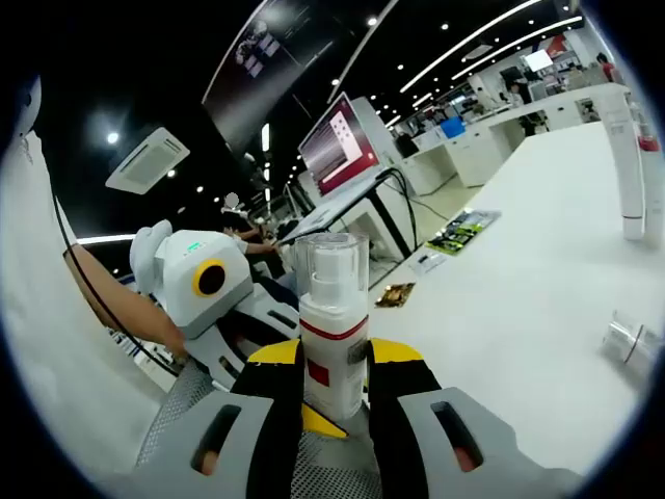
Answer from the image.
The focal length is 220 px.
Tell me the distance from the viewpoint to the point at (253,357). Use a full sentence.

The point at (253,357) sits 0.08 m from the camera.

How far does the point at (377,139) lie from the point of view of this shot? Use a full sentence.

The estimated depth of the point at (377,139) from the camera is 4.29 m.

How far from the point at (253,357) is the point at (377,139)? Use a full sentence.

The point at (377,139) and the point at (253,357) are 4.90 m apart.

